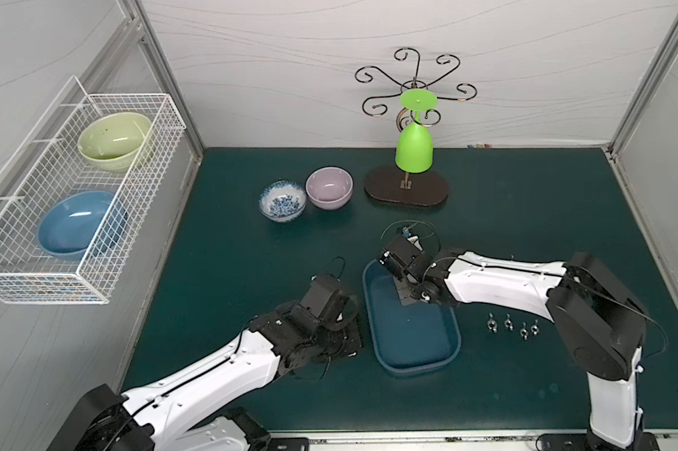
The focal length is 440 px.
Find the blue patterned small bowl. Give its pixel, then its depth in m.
(284, 200), 1.107 m
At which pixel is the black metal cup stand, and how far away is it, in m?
(388, 185), 1.126 m
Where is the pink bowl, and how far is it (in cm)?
(329, 187), 110.5 cm
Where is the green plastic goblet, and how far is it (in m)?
(415, 150), 0.942 m
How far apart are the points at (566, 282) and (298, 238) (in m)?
0.674
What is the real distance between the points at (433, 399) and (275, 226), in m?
0.536
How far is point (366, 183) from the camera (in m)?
1.136
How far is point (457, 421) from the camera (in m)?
0.798
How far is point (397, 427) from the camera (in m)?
0.795
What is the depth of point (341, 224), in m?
1.104
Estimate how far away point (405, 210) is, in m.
1.120
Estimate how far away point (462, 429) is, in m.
0.785
